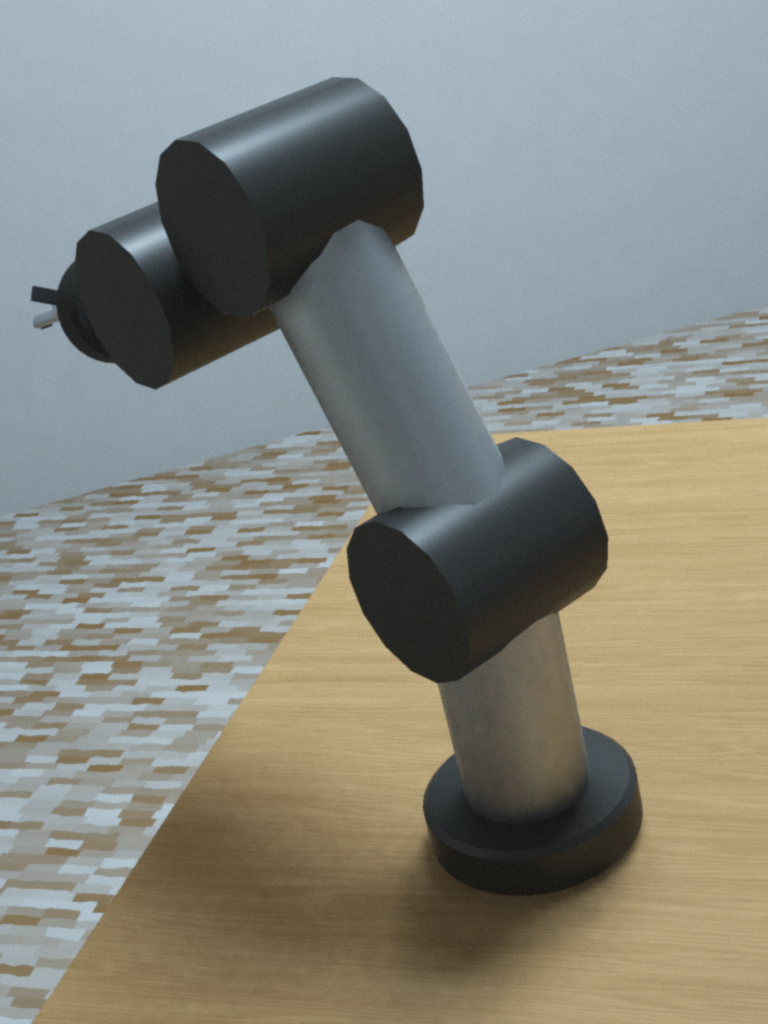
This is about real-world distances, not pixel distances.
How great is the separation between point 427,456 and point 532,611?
0.347 ft

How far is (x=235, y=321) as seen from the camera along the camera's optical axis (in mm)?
953

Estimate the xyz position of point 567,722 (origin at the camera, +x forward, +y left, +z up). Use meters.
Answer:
(0.941, -0.109, -0.125)

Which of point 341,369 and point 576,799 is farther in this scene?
point 576,799

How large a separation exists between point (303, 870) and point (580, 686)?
24.7 cm

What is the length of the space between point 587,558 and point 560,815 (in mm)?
166

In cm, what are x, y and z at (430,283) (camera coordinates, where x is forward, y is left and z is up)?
(389.2, -11.5, 56.3)

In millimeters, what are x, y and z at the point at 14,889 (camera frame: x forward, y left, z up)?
(2585, 605, -618)

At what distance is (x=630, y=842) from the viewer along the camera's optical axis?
0.96m

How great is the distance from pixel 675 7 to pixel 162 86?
1216 millimetres

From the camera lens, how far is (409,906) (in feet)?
3.16

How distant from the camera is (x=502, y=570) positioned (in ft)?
2.83

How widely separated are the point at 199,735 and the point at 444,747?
5.986 feet

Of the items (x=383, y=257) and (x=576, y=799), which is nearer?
(x=383, y=257)

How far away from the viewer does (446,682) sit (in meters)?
0.93

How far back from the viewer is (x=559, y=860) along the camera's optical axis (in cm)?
93.1

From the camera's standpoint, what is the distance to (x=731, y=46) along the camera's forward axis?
3.78 metres

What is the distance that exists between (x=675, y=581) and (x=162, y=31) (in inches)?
105.21

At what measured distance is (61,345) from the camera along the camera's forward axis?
3.80 metres

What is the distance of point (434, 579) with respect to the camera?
0.85 metres
